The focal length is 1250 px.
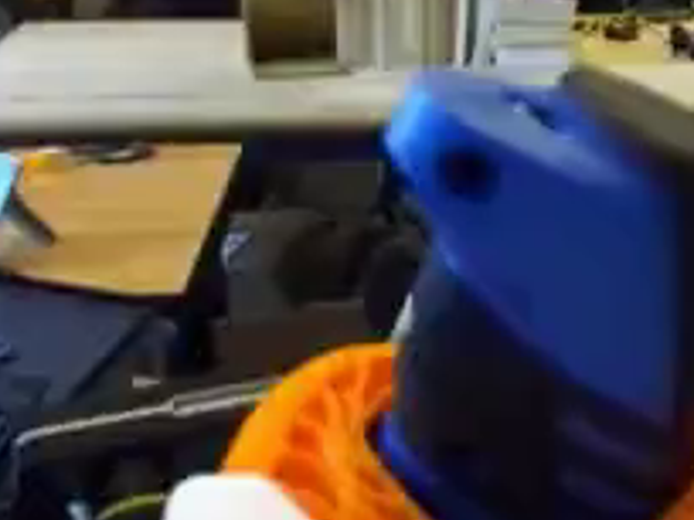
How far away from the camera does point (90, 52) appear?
2.650 meters

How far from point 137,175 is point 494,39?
82.2 centimetres

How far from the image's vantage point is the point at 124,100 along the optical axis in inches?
90.84

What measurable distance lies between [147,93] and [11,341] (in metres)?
1.402

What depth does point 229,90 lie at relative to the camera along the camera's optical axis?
2.376m

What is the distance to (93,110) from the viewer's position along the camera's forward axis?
2260mm

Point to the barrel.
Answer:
[549, 317]

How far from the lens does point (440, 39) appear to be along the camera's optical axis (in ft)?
7.975

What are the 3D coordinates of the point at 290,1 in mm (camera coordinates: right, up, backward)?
(-101, 491, -2420)

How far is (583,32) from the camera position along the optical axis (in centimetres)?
260.5

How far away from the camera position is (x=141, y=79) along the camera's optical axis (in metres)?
2.436

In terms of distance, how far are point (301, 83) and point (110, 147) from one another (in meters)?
0.442

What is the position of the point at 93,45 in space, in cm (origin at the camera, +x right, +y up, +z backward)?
(-52.0, 44.7, -271.6)

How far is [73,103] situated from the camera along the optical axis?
7.502 feet
